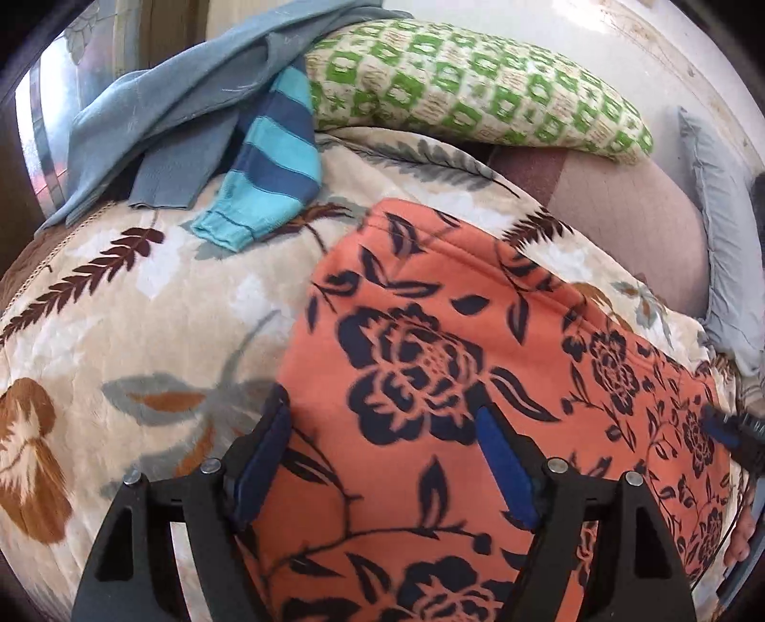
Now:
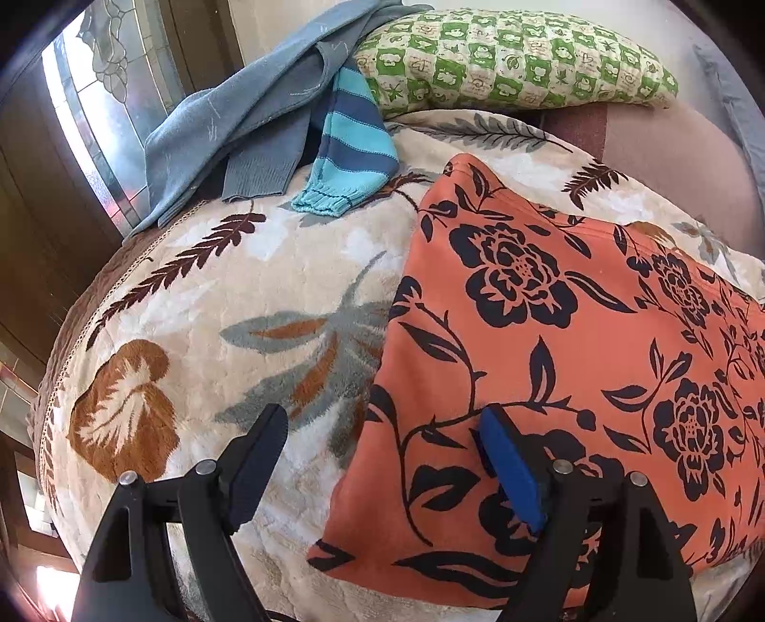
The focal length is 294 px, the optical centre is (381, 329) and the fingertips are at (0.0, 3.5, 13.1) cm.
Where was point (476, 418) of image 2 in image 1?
[352, 543]
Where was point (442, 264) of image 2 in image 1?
[323, 365]
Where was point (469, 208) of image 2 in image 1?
[378, 279]
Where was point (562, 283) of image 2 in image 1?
[480, 386]
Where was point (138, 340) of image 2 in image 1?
[27, 379]
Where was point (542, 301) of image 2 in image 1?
[448, 411]
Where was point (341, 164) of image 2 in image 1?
[255, 181]
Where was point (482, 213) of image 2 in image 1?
[394, 286]
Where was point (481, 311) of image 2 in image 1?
[362, 426]
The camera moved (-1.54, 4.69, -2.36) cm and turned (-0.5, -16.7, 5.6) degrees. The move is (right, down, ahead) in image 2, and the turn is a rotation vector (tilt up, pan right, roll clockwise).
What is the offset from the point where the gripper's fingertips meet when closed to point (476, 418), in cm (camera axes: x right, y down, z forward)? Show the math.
Same point in image 1: (352, 543)
Lens distortion: too large to triangulate
Depth by eye ≈ 11.5 cm
Right of the camera ≈ 4.0 cm
Down from the camera ≈ 3.8 cm
From the fingertips = (right, down, depth) - fingertips = (4.0, 3.8, 11.5) - (0.0, 3.5, 13.1) = (4.0, 0.3, -1.6) cm
If I closed now, would that point be between the fingertips? maybe
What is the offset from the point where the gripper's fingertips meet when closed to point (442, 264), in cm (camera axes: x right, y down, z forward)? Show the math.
Same point in image 1: (323, 365)
Lens distortion: small
With the camera's turn undone = (323, 365) rotated by (0.5, 16.7, -5.6) degrees = (413, 363)
Disparity in y = 363 - 264 = 99 px
Pixels from centre = 363 - 329 = 34 px
Depth = (focal length × move down - pixels from centre × move ahead) / disparity = (294 × 4.69 - 34 × (-2.36)) / 99 = (1378.86 - (-80.24)) / 99 = 1459.1 / 99 = 14.7 cm
Right of the camera ≈ 3.2 cm
Down from the camera ≈ -3.4 cm
From the fingertips = (right, down, depth) - fingertips = (3.2, -3.4, 14.7) - (0.0, 3.5, 13.1) = (3.2, -6.9, 1.6) cm
If I closed now, would that point be between the fingertips? no
